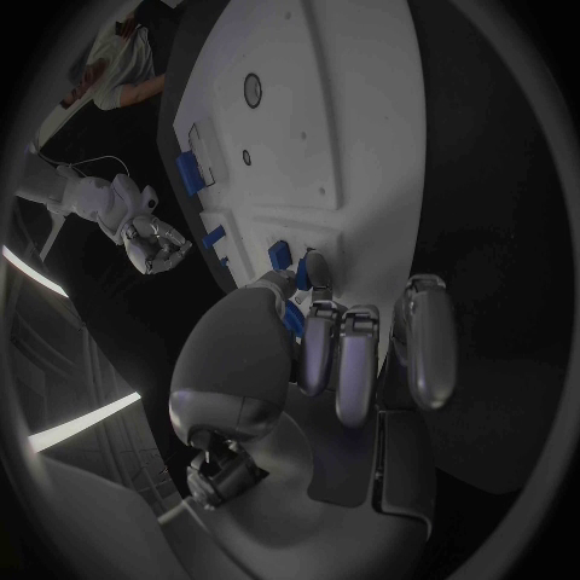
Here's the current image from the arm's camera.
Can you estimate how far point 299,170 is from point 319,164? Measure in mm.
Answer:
Approximately 18mm.
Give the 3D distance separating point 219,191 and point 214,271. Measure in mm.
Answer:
Just about 444mm.
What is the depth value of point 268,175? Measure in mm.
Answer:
Around 124mm.
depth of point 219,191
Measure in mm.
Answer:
220mm or so.
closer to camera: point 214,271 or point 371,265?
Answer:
Pretty sure it's point 371,265.
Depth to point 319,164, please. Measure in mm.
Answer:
It's about 90mm away.
